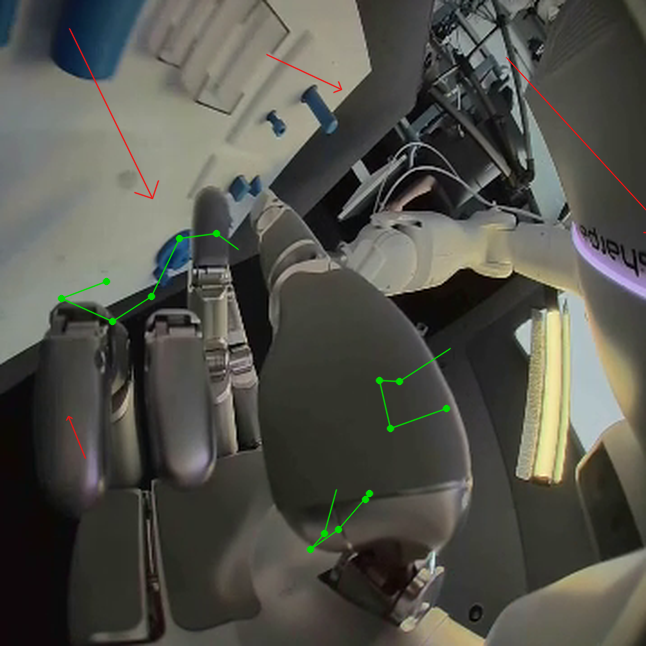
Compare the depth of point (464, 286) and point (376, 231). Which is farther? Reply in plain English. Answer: Farther: point (464, 286)
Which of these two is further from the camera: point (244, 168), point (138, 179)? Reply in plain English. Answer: Point (244, 168) sits farther back.
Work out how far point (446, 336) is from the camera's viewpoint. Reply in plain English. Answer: Looks like 318.1 centimeters.
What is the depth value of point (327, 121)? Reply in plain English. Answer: The depth is 21.1 centimeters.
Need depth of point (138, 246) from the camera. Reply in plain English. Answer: Close to 20.4 centimeters.
